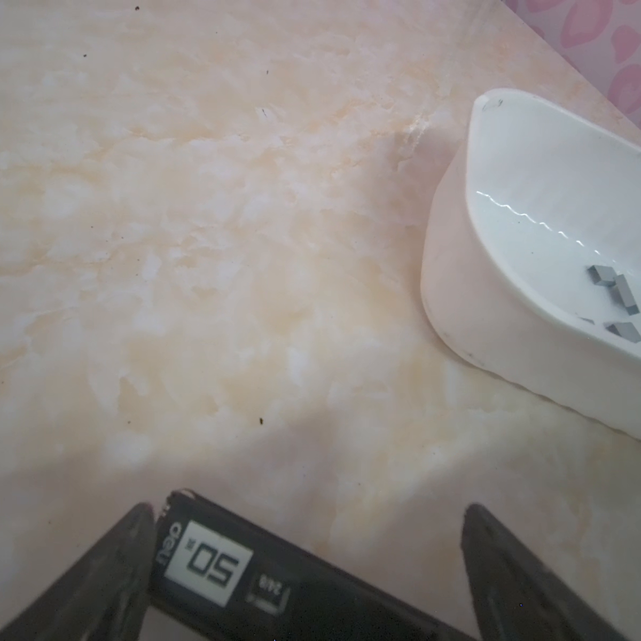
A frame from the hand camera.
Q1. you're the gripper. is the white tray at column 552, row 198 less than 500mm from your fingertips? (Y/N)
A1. Y

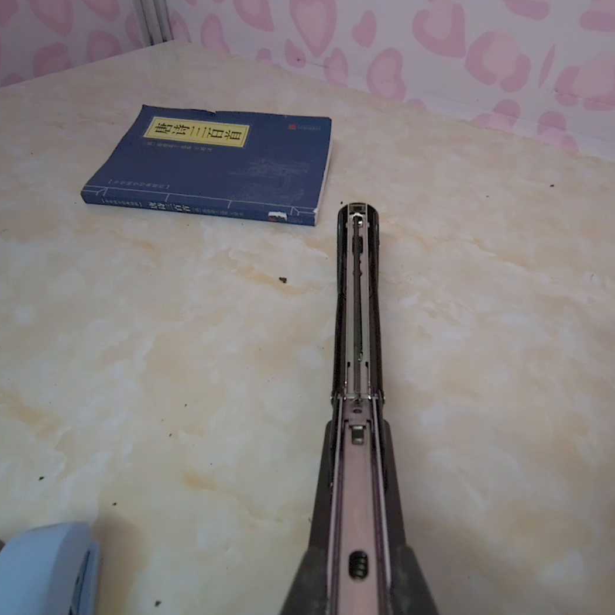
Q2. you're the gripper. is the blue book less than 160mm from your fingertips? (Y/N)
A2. N

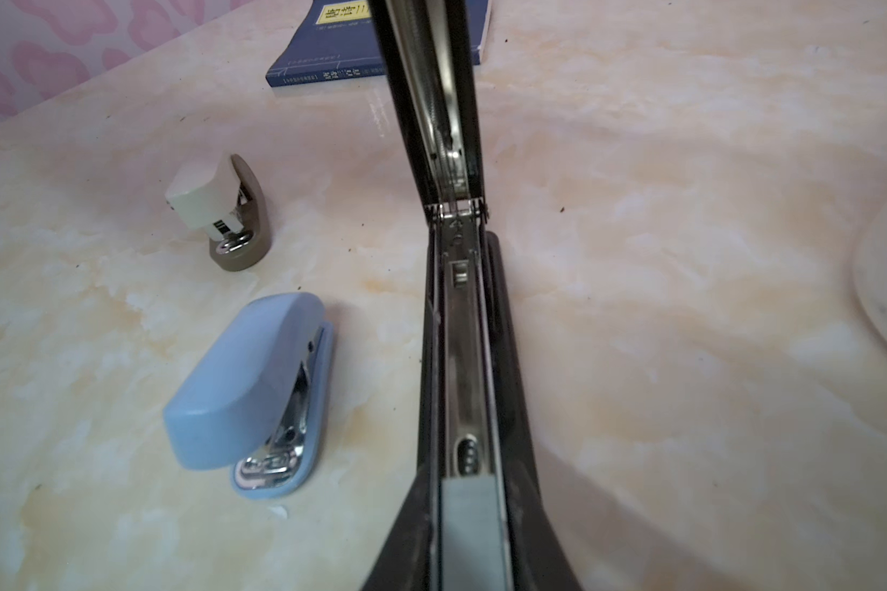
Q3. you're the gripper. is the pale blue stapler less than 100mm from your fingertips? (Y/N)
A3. Y

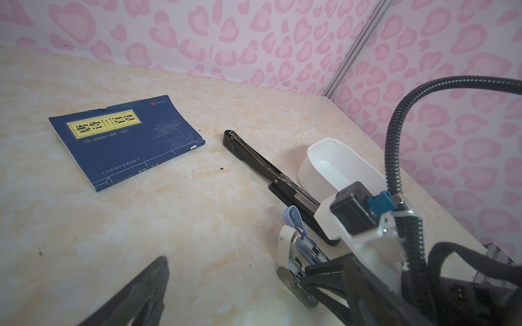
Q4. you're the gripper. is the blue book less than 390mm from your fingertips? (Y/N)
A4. Y

